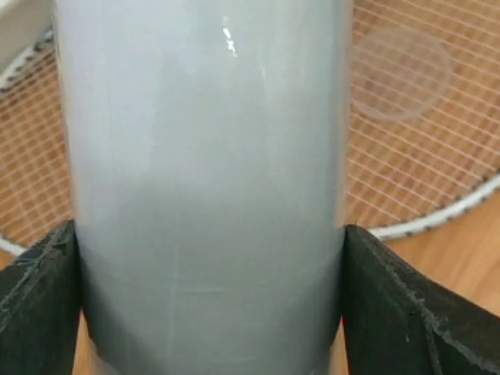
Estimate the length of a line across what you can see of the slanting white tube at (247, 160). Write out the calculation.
True size: about 5.2 cm
Edge pixels: (70, 160), (343, 160)
Size in the image = 343 - 70 = 273 px
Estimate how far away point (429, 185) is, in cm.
35.4
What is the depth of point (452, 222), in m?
0.343
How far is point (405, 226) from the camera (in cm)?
34.2
